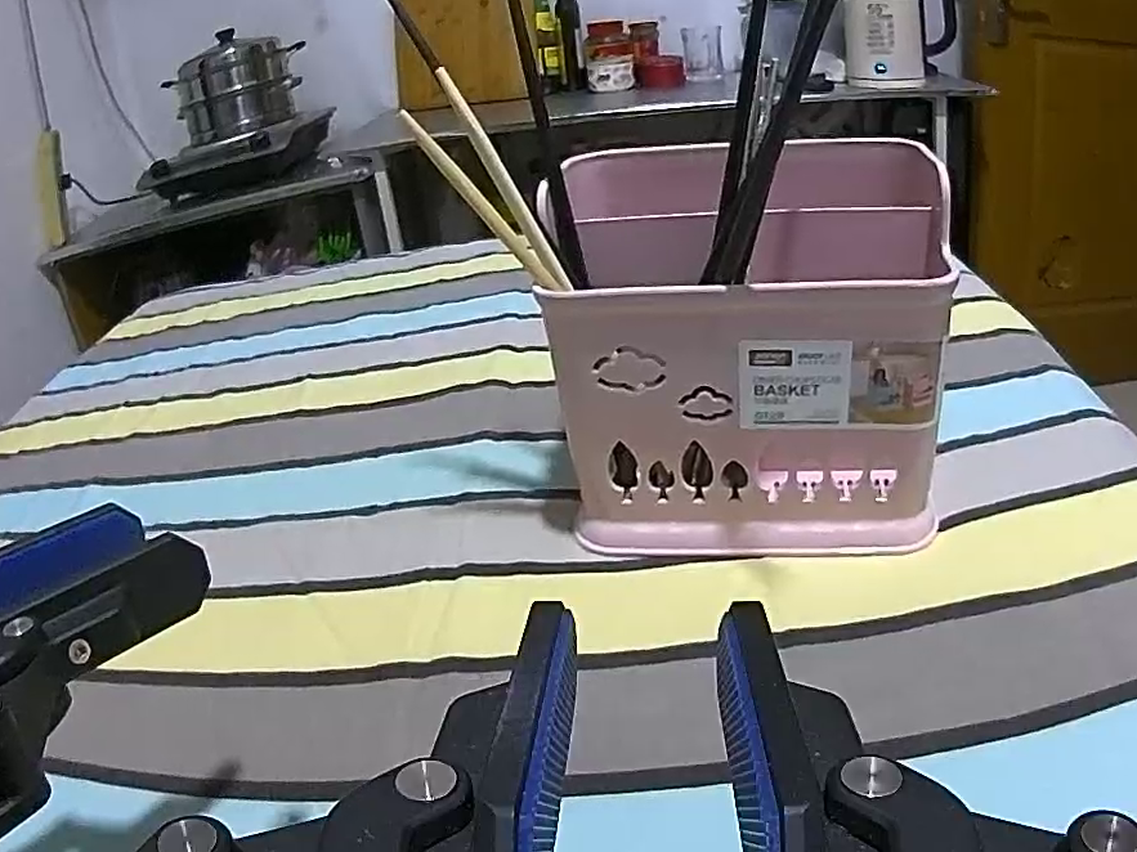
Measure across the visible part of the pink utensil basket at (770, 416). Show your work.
True size ~ 13.7 cm
Edges: (552, 353), (944, 343)
Apparent size = sqrt((944 - 552)**2 + (353 - 343)**2) = 392 px
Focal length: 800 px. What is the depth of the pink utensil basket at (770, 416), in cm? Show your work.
Distance = focal length * true size / apparent size = 800 * 13.7 / 392 = 28.0 cm
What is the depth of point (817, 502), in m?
0.295
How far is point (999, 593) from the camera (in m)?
0.265
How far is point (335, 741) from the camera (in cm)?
24.0
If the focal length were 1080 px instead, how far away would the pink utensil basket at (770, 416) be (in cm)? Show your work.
Distance = focal length * true size / apparent size = 1080 * 13.7 / 392 = 37.7 cm
